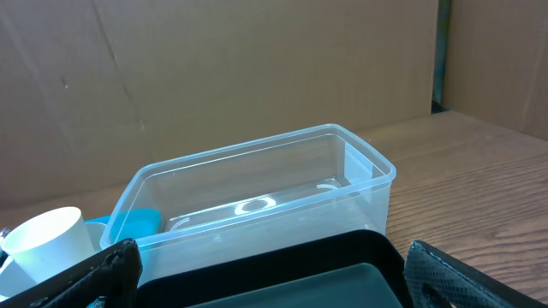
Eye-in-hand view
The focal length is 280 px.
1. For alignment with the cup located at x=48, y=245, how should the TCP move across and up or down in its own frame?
23.8 centimetres left; 13.9 centimetres down
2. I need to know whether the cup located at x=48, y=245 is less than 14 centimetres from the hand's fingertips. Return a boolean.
False
